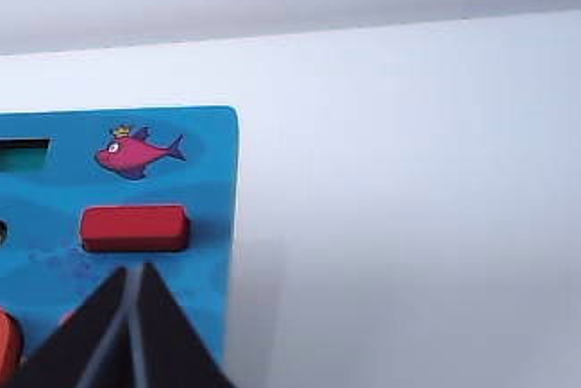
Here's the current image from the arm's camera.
Operator: Any idea how wide the red bar block is in inches?
Robot: 0.5 in
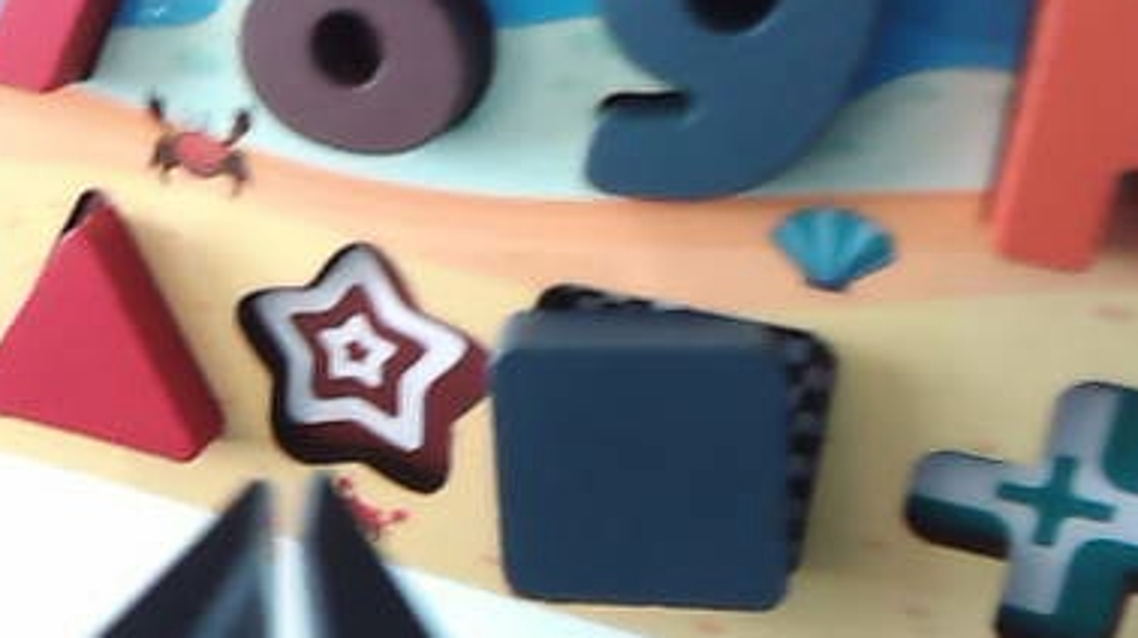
Operator: Any idea how wide the cube is in inches?
Robot: 1.4 in
